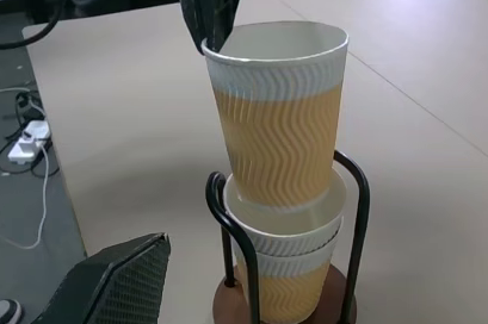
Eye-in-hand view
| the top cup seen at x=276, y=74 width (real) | 6 centimeters |
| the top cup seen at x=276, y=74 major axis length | 10 centimeters |
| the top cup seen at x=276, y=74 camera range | 20 centimeters |
